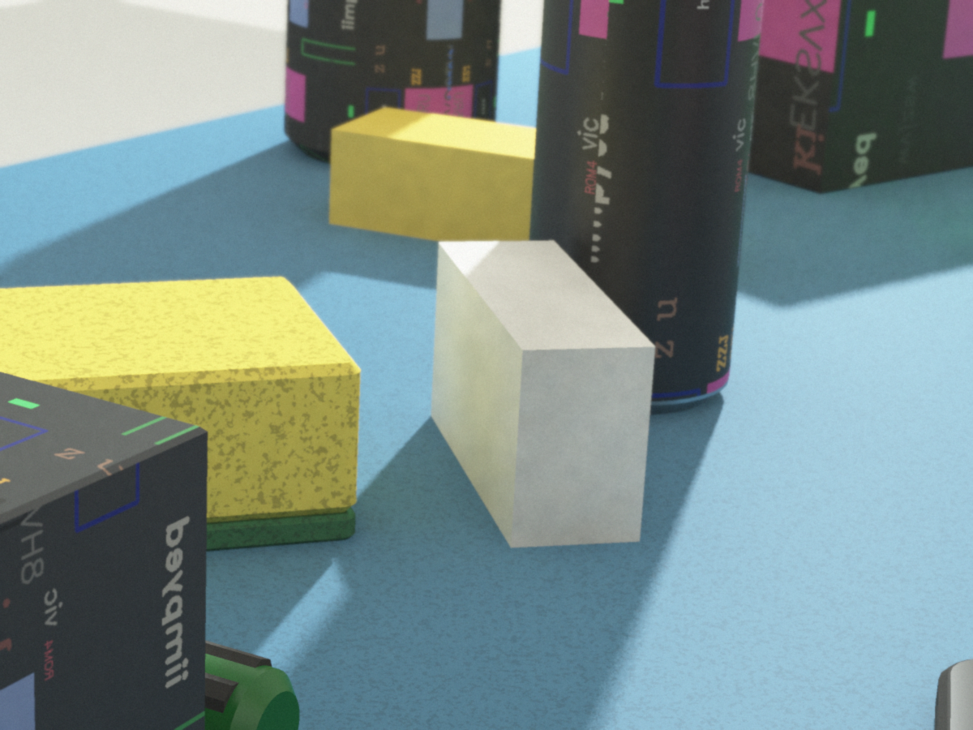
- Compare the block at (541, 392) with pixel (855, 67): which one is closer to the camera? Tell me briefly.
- The block at (541, 392), I think.
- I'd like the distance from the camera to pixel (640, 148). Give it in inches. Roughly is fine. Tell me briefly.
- The camera is 20 inches from pixel (640, 148).
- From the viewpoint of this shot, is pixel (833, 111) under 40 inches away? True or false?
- True.
